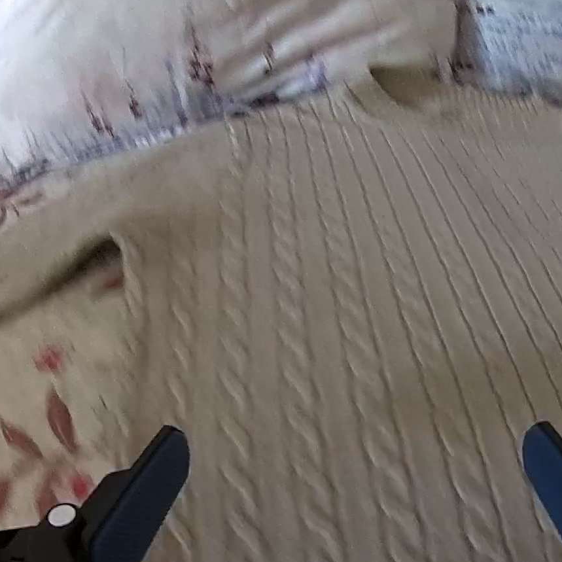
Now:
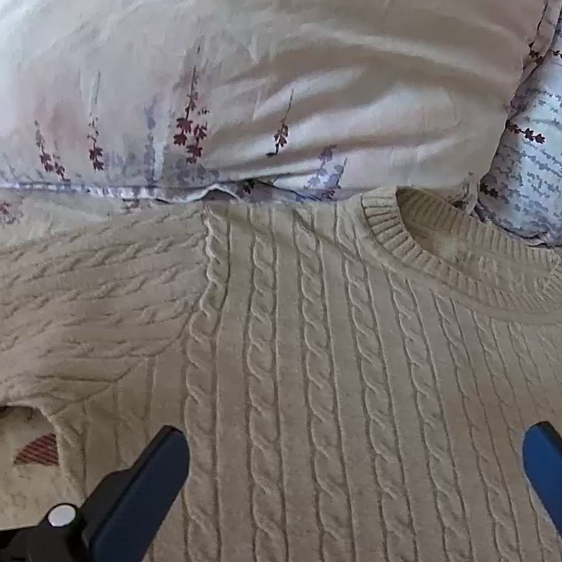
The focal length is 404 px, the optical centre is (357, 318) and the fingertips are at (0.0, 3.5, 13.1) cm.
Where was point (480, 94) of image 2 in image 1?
out of view
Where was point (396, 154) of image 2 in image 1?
[362, 43]
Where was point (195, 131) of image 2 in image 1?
[205, 68]
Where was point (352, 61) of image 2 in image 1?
out of view
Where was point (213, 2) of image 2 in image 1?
out of view
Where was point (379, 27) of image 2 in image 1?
out of view
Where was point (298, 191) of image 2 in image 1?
[296, 93]
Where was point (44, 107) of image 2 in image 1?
[87, 82]
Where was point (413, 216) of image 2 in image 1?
[397, 91]
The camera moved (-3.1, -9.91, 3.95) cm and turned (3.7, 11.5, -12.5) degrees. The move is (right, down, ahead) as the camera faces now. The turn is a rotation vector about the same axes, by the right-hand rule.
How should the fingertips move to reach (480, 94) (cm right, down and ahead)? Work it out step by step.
Match in image 1: out of view, so can't triangulate
Estimated depth ≈ 25.6 cm
Right of the camera ≈ 9.1 cm
Down from the camera ≈ -16.6 cm
Offset = (right, down, depth) - fingertips = (9.1, -16.6, 25.6) - (0.0, 3.5, 13.1) = (9.1, -20.1, 12.5) cm
Between the fingers? no
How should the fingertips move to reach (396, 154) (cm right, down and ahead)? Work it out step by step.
Match in image 1: (362, 43)
Lens distortion: too large to triangulate
Estimated depth ≈ 25.0 cm
Right of the camera ≈ 2.6 cm
Down from the camera ≈ -10.8 cm
Offset = (right, down, depth) - fingertips = (2.6, -10.8, 25.0) - (0.0, 3.5, 13.1) = (2.6, -14.3, 11.9) cm
Between the fingers? no
